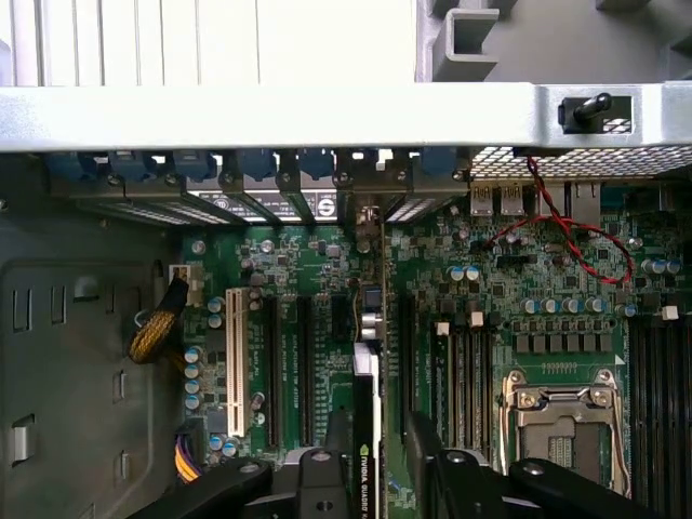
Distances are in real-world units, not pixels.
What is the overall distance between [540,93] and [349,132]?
0.169 ft

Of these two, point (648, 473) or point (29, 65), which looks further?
point (29, 65)

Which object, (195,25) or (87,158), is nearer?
(87,158)

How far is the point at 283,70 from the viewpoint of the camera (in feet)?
0.921

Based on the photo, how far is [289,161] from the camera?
0.490 ft

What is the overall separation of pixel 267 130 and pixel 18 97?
6.4 cm

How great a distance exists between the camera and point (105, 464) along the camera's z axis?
187 mm

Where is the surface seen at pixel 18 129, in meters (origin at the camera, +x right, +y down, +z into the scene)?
(-0.084, -0.035, 0.108)

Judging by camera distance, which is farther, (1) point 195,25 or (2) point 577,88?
(1) point 195,25

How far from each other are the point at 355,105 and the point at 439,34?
0.602 feet

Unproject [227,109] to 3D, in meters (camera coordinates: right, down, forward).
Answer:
(-0.031, -0.040, 0.110)

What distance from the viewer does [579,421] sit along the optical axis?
0.255m

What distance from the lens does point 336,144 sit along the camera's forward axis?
0.112 metres

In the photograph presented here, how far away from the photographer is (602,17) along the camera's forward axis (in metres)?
0.277

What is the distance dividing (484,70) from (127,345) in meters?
0.249

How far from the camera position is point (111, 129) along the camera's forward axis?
0.109 metres

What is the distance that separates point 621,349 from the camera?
0.263 meters
